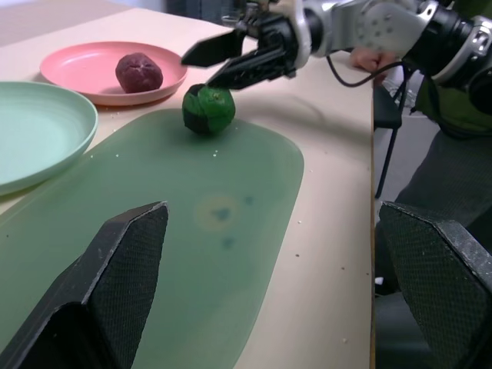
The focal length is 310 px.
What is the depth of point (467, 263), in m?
0.061
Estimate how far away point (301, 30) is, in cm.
29.1
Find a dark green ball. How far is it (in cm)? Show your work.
Position in the image: (208, 110)
Endpoints: (182, 109), (234, 109)
Size in pixels = 234 - 182 = 52 px
True size ≈ 5.5 cm
Distance from the camera = focal length * true size / size in pixels = 310 * 5.5 / 52 = 32.8 cm
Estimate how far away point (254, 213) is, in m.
0.266
